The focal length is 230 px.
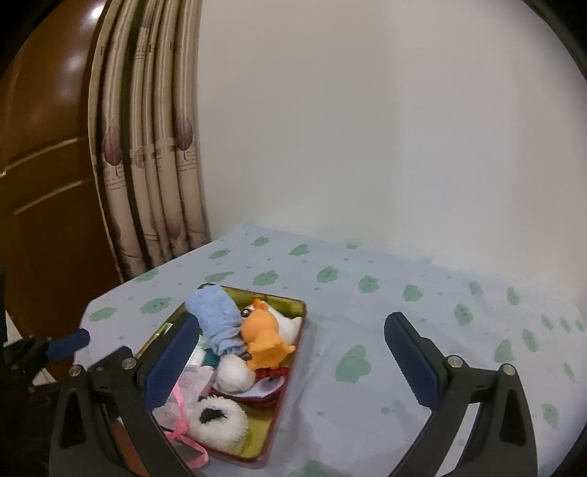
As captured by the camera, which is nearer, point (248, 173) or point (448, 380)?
point (448, 380)

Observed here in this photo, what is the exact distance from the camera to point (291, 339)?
10.96 inches

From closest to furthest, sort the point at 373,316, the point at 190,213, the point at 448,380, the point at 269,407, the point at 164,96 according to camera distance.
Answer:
the point at 448,380
the point at 269,407
the point at 373,316
the point at 164,96
the point at 190,213

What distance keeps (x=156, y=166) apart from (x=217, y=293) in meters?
0.67

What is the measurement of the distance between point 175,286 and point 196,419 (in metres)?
0.34

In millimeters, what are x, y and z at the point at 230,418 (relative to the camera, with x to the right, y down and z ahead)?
(-57, 157, 161)

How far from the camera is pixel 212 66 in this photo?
1.961 ft

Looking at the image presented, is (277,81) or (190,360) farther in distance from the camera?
(277,81)

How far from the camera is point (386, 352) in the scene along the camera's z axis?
283mm

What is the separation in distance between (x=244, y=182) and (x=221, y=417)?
0.69 meters

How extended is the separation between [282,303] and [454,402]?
0.29 m

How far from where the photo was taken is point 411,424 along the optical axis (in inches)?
6.78

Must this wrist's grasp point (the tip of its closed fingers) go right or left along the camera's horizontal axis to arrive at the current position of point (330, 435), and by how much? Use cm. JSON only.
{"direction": "right", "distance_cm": 3.9}

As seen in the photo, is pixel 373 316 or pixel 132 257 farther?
pixel 132 257

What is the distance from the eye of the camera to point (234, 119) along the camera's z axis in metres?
0.65

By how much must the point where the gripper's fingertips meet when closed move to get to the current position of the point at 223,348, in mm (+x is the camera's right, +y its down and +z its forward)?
(-77, 73, 96)

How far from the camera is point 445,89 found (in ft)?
1.08

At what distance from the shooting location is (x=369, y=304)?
1.279ft

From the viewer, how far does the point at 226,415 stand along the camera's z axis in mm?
163

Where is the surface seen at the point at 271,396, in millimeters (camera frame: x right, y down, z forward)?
(-21, 151, 196)

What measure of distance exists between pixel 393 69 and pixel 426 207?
353mm

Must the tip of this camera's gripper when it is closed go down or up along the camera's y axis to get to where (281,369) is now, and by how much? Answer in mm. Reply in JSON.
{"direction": "down", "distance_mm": 97}

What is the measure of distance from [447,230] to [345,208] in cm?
28.0

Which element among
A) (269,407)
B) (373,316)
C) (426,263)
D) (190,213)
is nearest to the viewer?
(269,407)

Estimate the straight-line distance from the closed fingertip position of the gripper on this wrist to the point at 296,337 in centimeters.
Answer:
17.5

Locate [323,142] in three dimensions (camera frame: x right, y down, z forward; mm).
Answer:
(81, -280, 544)

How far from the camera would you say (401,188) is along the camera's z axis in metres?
0.49
